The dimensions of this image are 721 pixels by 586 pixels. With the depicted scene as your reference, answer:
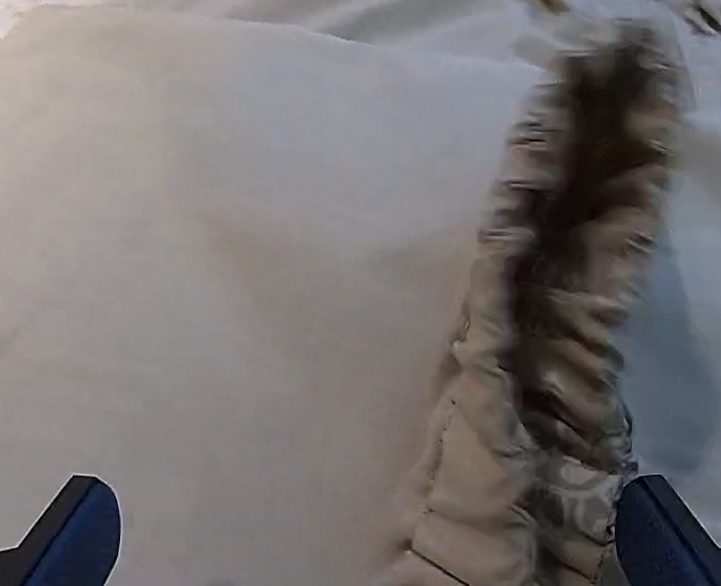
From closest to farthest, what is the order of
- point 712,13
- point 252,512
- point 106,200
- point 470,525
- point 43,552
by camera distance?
point 43,552 → point 470,525 → point 252,512 → point 106,200 → point 712,13

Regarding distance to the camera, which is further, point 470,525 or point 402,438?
point 402,438

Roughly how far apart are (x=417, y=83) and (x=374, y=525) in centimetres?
16.6

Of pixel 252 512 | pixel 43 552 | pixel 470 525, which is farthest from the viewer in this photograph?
pixel 252 512

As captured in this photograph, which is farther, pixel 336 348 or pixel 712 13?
pixel 712 13

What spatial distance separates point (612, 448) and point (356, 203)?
0.384ft

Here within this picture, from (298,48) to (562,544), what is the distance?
221 mm

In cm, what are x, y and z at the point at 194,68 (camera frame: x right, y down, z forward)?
(-7.0, -9.5, 26.3)

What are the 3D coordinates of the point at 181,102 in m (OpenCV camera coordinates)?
(-0.071, -0.075, 0.249)

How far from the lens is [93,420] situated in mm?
166

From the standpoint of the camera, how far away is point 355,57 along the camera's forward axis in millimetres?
257

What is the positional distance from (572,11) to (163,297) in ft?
0.686

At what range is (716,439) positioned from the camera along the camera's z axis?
0.493ft

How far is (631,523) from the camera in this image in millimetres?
102

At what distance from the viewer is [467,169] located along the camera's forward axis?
0.702 ft

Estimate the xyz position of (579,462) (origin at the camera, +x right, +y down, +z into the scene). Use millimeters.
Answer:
(42, 32, 119)

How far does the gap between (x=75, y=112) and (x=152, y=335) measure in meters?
0.128

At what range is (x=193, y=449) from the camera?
0.160 metres

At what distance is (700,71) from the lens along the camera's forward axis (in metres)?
0.244

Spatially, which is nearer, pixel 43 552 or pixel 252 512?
pixel 43 552

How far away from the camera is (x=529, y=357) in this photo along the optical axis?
0.413 feet

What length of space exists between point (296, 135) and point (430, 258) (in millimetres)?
73

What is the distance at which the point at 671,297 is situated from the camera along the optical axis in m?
0.177
